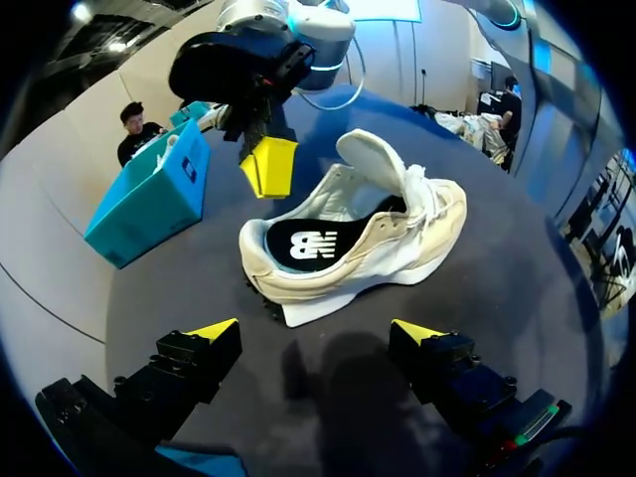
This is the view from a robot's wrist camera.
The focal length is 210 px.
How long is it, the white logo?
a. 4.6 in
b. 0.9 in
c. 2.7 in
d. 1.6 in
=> d
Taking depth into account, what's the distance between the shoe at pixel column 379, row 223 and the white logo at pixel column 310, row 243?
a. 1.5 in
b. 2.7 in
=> b
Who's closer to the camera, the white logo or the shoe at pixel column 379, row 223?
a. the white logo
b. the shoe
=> b
